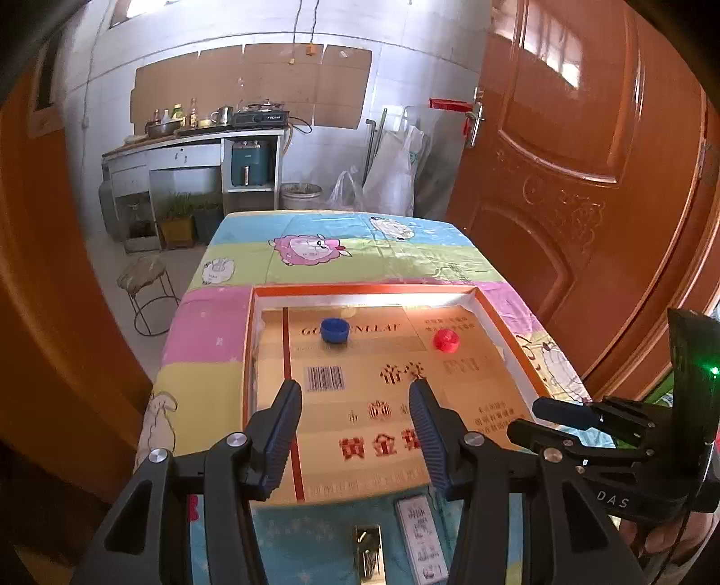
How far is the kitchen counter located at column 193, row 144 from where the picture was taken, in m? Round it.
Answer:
1.12m
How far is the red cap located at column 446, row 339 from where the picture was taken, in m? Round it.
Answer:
0.30m
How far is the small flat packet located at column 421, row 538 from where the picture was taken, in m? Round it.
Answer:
0.15m
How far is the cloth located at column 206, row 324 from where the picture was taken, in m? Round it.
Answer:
0.28m
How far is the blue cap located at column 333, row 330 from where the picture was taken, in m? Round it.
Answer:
0.29m
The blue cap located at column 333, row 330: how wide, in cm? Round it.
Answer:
3cm
